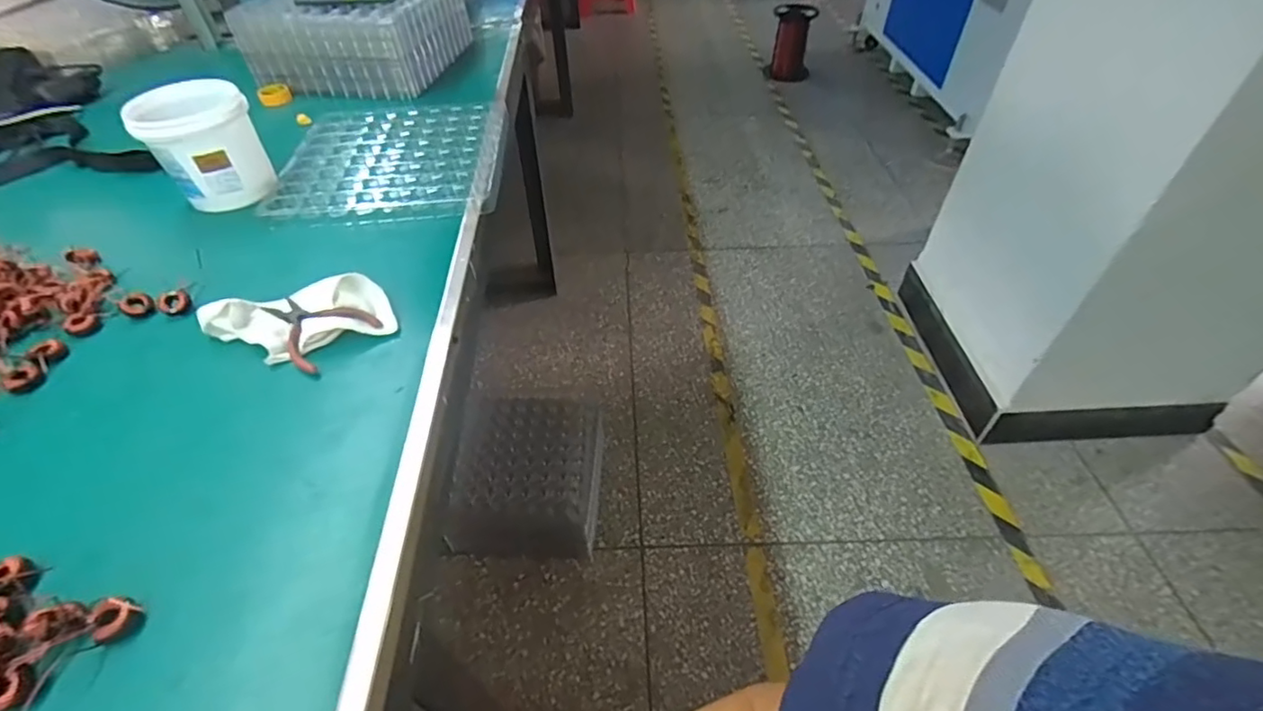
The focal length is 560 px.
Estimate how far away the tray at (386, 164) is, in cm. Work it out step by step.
Edges: (257, 207), (475, 192)
Physical span across the line of sight ≈ 30.6 cm
Span in pixels = sqrt((475 - 257)^2 + (207 - 192)^2) = 219 px
Depth = focal length * physical span / span in pixels = 560 * 30.6 / 219 = 78.2 cm
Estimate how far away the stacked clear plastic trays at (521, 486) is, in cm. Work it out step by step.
Edges: (451, 476), (600, 476)
Physical span across the line of sight ≈ 30.7 cm
Span in pixels = 600 - 451 = 149 px
Depth = focal length * physical span / span in pixels = 560 * 30.7 / 149 = 115.4 cm
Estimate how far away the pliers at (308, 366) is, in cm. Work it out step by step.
Edges: (297, 369), (373, 314)
Physical span across the line of sight ≈ 9.3 cm
Span in pixels = sqrt((373 - 297)^2 + (369 - 314)^2) = 94 px
Depth = focal length * physical span / span in pixels = 560 * 9.3 / 94 = 55.4 cm
